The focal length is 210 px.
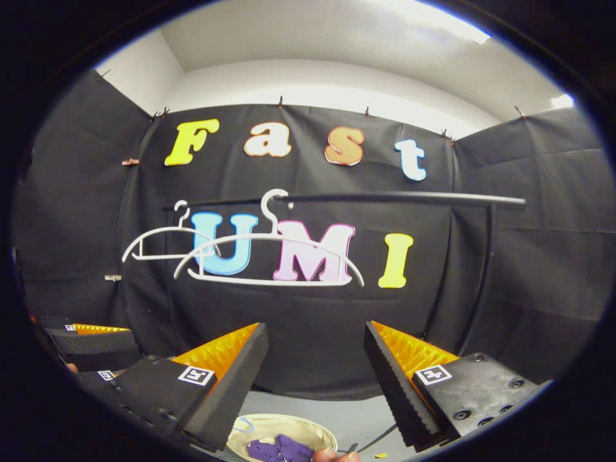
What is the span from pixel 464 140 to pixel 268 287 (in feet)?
4.924

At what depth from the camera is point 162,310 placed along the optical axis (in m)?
0.793

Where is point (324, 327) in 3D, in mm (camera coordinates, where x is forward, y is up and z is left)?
(875, -519, -75)

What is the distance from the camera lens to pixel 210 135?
33.63 inches

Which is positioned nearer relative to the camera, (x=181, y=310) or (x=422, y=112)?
(x=181, y=310)

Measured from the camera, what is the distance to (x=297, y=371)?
860 mm

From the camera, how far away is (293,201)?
1.155 ft

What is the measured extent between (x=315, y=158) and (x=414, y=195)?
74.3 centimetres

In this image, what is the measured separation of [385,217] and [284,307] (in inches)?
26.23

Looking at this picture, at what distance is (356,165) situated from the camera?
0.920m

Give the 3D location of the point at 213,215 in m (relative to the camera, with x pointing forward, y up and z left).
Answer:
(0.839, 0.077, 0.418)

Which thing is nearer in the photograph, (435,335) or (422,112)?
(435,335)

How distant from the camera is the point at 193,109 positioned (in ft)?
2.762

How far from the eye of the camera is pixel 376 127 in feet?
3.109

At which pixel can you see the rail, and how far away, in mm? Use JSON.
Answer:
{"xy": [391, 197], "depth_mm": 268}

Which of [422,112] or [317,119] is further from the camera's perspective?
[422,112]

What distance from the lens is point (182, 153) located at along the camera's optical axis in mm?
826

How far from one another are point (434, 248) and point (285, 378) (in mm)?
1153

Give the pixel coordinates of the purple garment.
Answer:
(272,450)
